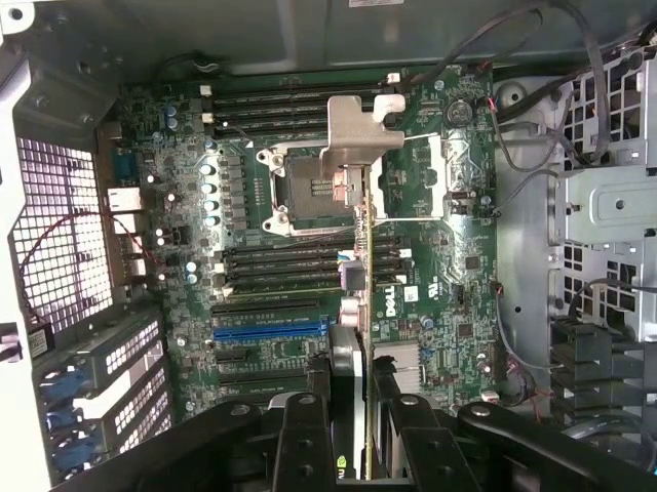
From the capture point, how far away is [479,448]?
96 millimetres

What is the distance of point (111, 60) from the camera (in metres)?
0.262

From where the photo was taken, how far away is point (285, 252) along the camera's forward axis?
0.332m

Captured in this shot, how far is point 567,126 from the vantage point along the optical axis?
333 millimetres

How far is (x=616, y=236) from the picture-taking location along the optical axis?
261 mm

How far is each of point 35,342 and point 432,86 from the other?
1.034 ft

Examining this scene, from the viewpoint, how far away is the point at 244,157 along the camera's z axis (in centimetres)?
32.5

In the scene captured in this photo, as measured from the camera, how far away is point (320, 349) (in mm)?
345

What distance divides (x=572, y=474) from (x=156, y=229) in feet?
1.042

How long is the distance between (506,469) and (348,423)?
0.175 feet

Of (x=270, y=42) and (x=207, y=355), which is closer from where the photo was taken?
(x=270, y=42)

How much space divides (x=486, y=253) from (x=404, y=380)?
0.128 meters

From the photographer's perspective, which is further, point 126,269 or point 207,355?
point 207,355

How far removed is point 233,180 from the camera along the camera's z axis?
32.3 cm

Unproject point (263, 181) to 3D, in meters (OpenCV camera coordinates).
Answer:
(-0.052, -0.056, 0.327)

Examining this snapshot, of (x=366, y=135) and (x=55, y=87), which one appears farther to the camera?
(x=55, y=87)

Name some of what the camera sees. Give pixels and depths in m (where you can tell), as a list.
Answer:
- graphics card (361,256)
- processor socket (307,190): 0.327 m

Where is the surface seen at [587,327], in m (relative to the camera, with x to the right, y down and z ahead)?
(0.182, 0.053, 0.279)
